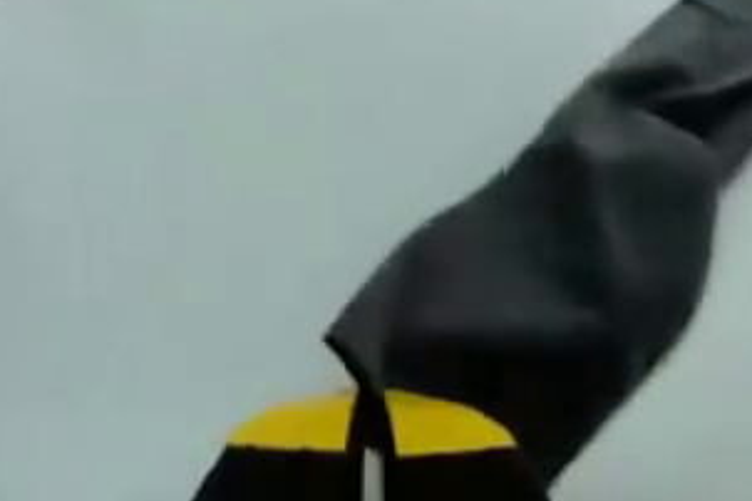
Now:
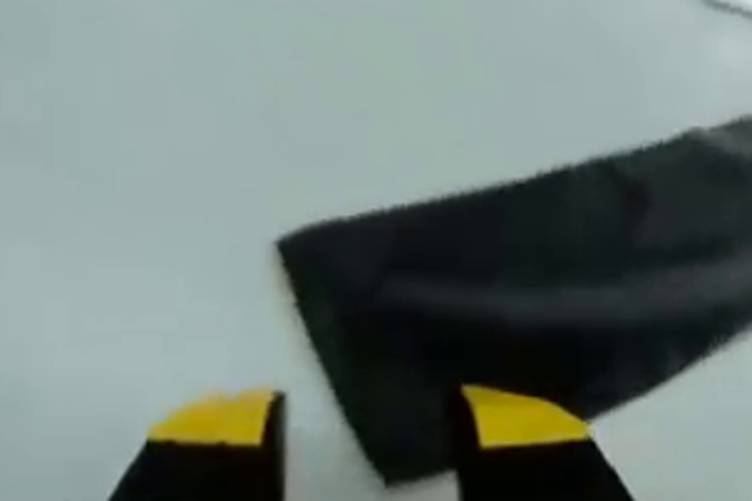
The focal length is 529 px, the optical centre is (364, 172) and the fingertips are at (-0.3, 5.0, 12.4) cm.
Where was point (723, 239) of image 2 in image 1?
[654, 150]
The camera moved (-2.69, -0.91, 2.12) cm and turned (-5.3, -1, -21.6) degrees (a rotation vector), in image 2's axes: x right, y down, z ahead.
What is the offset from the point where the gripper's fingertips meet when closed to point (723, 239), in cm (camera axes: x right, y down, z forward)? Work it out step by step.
Same point in image 1: (654, 150)
Lens distortion: too large to triangulate
Estimated depth: about 17.2 cm
Right of the camera: about 14.1 cm
Down from the camera: about 2.6 cm
From the fingertips = (right, down, depth) - fingertips = (14.1, 2.6, 17.2) - (-0.3, 5.0, 12.4) = (14.4, -2.4, 4.8) cm
Would the fingertips close on that exact spot? no
